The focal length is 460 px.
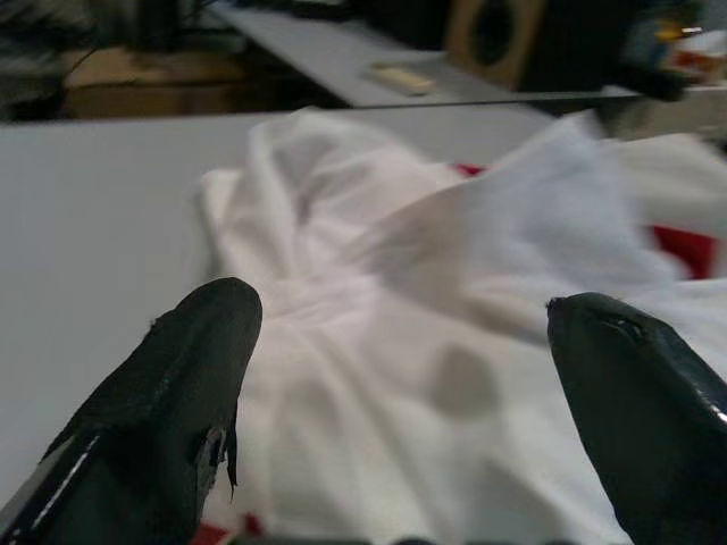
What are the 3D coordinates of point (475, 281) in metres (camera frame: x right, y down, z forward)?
(0.035, 0.003, 0.149)

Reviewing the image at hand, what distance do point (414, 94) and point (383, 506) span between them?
69.3cm

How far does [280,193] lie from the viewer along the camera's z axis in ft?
0.75

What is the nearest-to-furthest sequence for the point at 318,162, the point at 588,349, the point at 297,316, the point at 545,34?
1. the point at 588,349
2. the point at 297,316
3. the point at 318,162
4. the point at 545,34

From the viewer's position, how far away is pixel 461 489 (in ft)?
0.38

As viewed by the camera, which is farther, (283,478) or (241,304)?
(283,478)

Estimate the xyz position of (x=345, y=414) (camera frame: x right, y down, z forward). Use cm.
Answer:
(-0.5, 4.0, 13.1)

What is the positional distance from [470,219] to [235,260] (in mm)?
107

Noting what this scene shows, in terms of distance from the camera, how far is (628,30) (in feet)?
2.78

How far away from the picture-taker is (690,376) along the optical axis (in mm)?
65

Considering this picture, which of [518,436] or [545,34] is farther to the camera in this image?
[545,34]

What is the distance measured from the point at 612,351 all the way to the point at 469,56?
930 millimetres

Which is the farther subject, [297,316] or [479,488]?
[297,316]

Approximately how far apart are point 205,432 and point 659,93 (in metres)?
1.11

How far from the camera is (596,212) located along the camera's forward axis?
14.7 cm

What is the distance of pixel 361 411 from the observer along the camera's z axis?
132mm

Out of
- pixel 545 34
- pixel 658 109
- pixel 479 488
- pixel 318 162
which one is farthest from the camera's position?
pixel 658 109

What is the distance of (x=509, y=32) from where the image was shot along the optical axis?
808mm

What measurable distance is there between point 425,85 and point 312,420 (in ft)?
2.27

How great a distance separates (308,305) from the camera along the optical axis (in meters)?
0.16

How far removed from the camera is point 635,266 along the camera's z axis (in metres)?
0.15

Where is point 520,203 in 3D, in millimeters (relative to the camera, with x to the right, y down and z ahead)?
(47, -21, 142)

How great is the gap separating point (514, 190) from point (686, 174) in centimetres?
26.8
